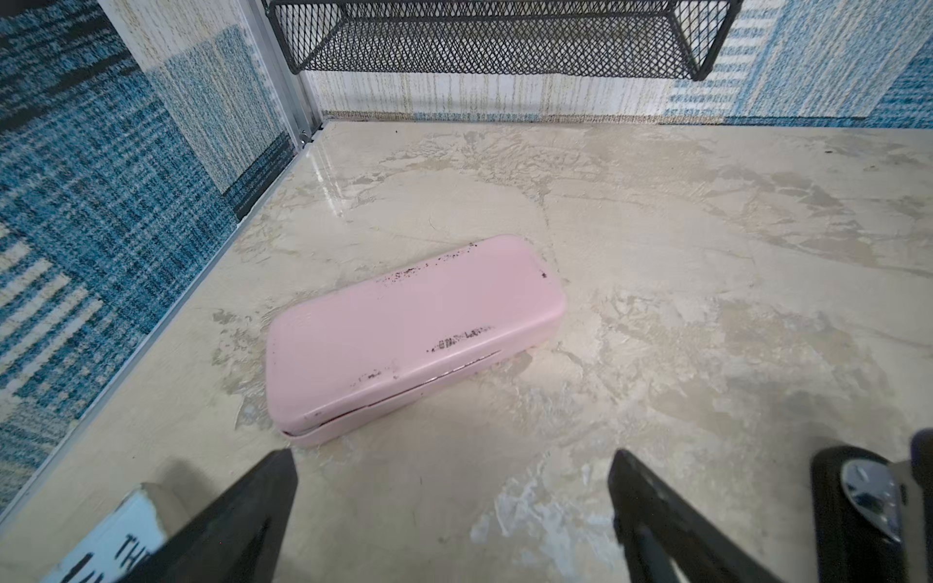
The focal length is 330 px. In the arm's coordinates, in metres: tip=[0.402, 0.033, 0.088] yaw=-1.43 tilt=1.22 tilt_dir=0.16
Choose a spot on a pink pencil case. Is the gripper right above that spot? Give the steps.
Pink pencil case: pixel (367, 347)
Going straight down, the gripper lands at: (454, 519)
Error right in the image ≈ -0.042 m
Error up in the image ≈ 0.066 m
Image right, in the arm's axes = (cos(yaw), sin(yaw)) = (cos(-1.43), sin(-1.43)) = (0.140, -0.990)
Image up, in the arm's axes = (-sin(yaw), cos(yaw)) = (0.990, 0.140)
Move = error right × image right + error up × image up = -0.042 × (0.140, -0.990) + 0.066 × (0.990, 0.140) = (0.059, 0.051) m
Target = tip + move = (0.402, 0.033) + (0.059, 0.051) = (0.461, 0.084) m
Length of the move = √(0.059² + 0.051²) = 0.078 m
Lined up (within 0.02 m)? 0.078 ≥ 0.02, so no
